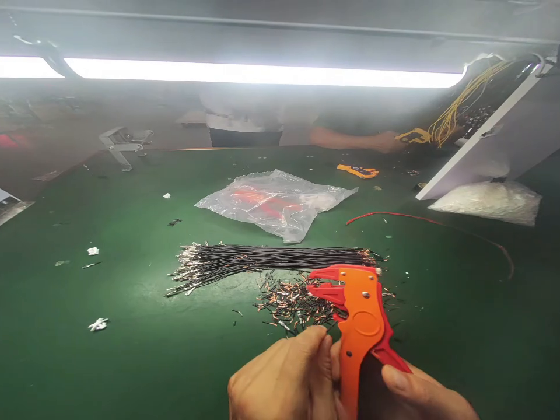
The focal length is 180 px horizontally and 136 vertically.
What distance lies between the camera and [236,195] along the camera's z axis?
38.0 cm

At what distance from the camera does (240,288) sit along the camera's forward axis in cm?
28.6

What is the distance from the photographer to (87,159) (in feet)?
2.209

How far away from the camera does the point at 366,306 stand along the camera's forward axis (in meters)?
0.168

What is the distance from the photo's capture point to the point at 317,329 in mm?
152

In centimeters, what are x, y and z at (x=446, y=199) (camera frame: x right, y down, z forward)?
(40.6, -3.3, 43.6)

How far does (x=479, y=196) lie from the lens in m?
0.389

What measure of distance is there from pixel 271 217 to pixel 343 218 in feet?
0.544

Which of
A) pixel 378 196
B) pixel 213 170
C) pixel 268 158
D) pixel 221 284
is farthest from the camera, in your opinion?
pixel 268 158

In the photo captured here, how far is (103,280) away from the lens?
300mm

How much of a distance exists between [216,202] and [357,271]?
1.019 ft

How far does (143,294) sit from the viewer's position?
281mm

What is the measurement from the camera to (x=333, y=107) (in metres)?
0.711

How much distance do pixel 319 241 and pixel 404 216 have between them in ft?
0.762

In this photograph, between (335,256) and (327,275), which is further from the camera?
(335,256)

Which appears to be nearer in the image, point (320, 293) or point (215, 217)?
point (320, 293)

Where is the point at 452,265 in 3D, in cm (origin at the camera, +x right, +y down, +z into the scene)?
(30.5, 13.0, 31.8)

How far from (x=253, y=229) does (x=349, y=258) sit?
0.202m

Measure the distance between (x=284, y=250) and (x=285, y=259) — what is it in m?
0.021

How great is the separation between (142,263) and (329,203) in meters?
0.398

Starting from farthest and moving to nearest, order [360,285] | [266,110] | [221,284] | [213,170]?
[266,110], [213,170], [221,284], [360,285]

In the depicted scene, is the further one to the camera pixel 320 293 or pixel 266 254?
pixel 266 254

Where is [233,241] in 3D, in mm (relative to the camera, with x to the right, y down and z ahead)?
(-90, 82, 363)
